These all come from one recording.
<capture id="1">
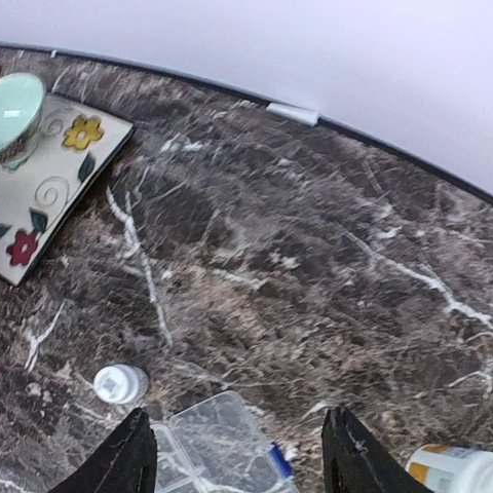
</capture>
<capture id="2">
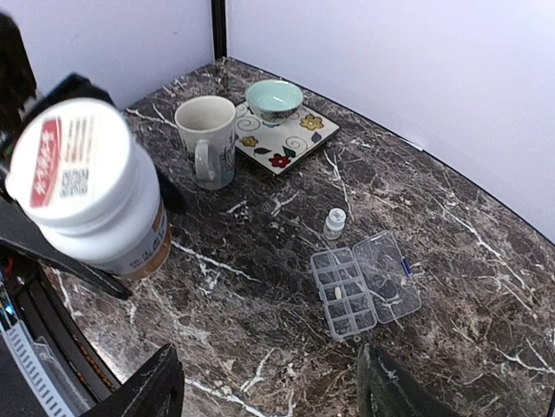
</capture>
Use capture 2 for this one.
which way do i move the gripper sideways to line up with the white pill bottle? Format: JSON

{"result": "left"}

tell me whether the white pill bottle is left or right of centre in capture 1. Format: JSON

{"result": "right"}

